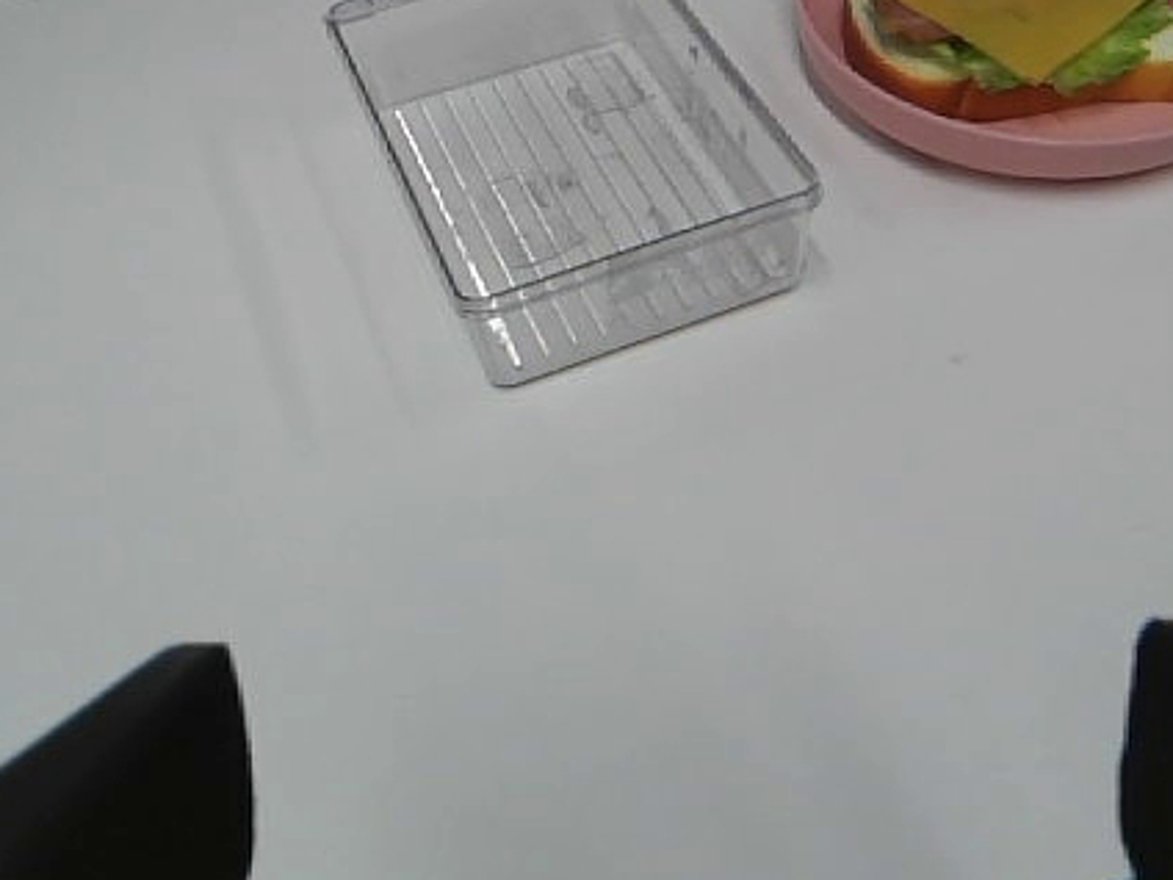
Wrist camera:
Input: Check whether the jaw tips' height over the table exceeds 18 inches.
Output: nope
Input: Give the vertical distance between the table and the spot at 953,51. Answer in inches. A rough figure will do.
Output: 1 inch
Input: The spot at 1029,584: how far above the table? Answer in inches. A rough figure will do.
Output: 0 inches
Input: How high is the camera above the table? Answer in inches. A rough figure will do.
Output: 14 inches
